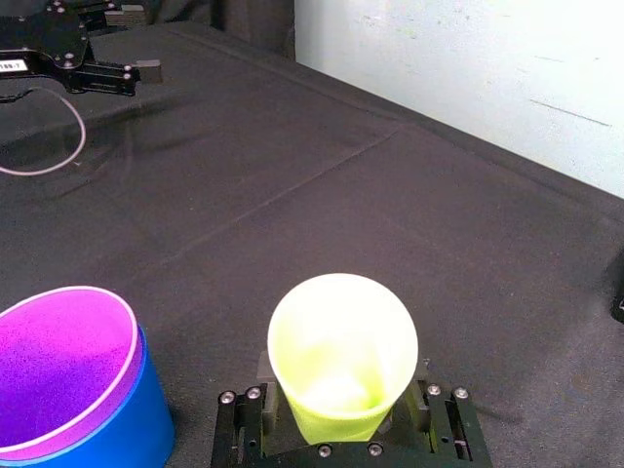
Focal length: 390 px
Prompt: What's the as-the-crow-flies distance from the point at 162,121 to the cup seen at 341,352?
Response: Around 39.6 centimetres, point to point.

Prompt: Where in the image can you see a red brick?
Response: I don't see a red brick.

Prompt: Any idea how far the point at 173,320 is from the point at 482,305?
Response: Estimated: 21.5 centimetres.

